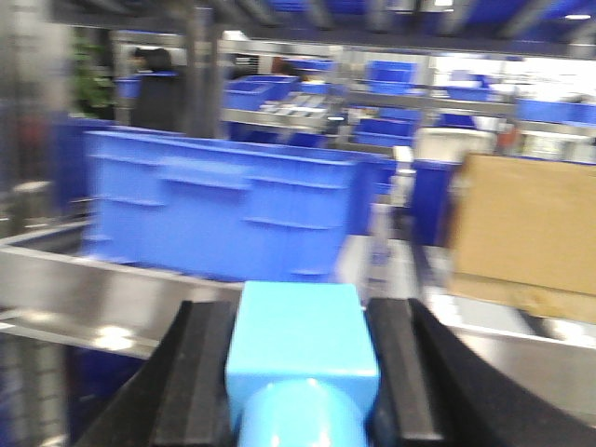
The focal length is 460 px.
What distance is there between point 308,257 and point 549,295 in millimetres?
318

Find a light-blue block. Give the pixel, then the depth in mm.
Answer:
(301,340), 94 mm

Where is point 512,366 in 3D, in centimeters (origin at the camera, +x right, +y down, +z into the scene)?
(24.4, 17.8, 52.6)

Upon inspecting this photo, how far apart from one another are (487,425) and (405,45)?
1021mm

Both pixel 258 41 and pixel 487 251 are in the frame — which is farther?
pixel 258 41

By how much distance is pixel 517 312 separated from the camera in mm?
568

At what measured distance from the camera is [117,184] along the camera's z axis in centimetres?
58.6

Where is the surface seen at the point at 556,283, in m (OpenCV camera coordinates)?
(0.331, 0.094, 0.592)

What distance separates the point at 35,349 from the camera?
0.71m

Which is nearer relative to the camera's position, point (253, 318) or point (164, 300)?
point (253, 318)

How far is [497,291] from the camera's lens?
0.58 m

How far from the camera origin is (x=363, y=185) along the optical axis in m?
0.76

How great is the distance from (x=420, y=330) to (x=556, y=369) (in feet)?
1.69

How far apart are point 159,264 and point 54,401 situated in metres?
0.45

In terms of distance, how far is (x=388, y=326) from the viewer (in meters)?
0.10

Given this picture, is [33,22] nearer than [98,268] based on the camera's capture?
No

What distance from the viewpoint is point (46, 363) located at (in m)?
0.75

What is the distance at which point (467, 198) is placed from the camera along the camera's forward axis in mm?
570
